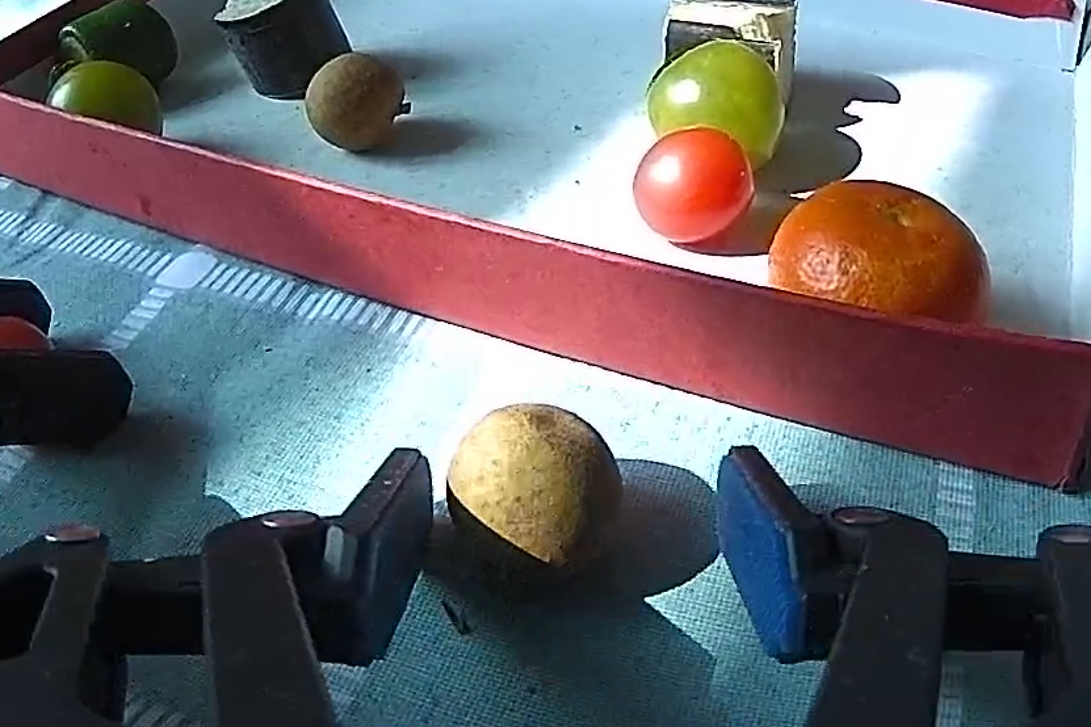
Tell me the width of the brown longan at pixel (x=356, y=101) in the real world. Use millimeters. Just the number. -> 26
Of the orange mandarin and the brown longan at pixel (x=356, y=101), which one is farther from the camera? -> brown longan
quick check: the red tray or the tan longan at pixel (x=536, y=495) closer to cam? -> tan longan
